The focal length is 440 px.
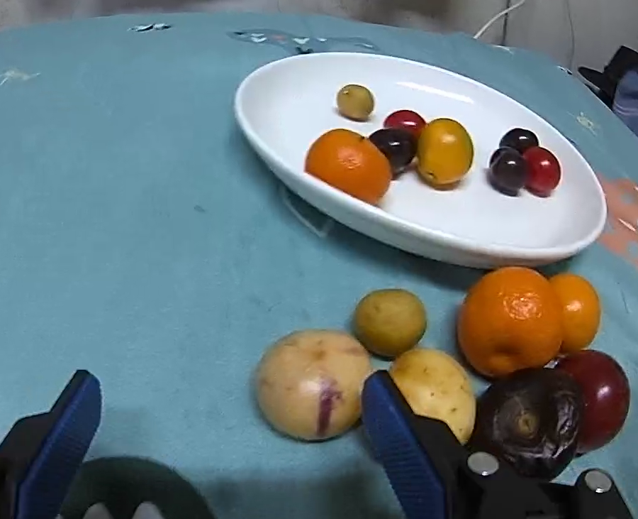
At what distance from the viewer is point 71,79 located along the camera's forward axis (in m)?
0.316

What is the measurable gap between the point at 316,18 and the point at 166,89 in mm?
299

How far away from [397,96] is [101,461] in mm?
329

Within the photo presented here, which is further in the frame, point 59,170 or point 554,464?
point 59,170

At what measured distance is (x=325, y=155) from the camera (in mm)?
205

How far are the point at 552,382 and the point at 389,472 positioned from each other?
79mm

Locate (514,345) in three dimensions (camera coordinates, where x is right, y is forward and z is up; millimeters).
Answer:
(76, 152, -32)

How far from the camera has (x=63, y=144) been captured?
24.1 cm

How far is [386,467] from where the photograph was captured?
0.099 metres

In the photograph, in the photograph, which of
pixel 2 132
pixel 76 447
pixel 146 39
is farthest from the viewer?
pixel 146 39

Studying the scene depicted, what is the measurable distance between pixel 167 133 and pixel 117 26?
302 mm

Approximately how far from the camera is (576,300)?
0.174 meters

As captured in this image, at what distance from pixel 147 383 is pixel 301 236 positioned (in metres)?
0.104

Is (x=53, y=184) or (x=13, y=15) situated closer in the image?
(x=53, y=184)

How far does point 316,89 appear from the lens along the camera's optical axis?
1.054ft

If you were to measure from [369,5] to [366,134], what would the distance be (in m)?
0.847

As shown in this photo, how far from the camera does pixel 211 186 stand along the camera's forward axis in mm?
232

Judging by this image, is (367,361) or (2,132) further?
(2,132)

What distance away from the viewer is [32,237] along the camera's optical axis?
0.180 metres

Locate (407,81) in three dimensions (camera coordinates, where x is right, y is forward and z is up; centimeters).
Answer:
(8.2, 35.5, 15.3)

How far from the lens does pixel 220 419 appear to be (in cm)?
14.0

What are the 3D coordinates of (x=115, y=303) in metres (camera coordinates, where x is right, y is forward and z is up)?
(-0.083, 0.165, -0.018)

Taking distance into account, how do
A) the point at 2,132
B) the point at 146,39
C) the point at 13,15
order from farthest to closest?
the point at 13,15 → the point at 146,39 → the point at 2,132
